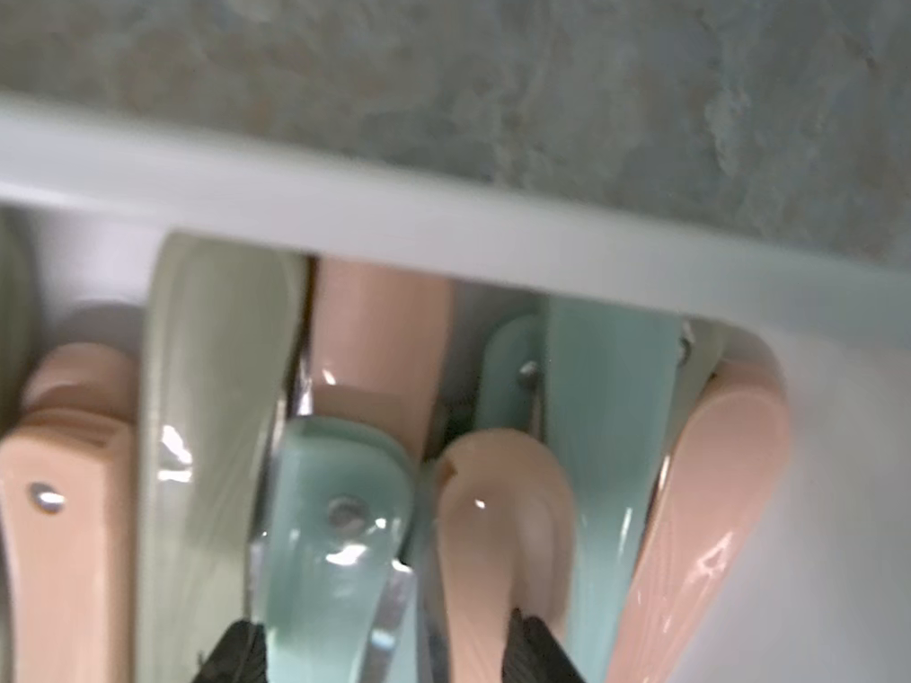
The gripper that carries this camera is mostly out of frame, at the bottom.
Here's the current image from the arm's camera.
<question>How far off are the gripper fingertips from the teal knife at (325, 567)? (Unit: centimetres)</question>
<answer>Close to 1.7 cm.</answer>
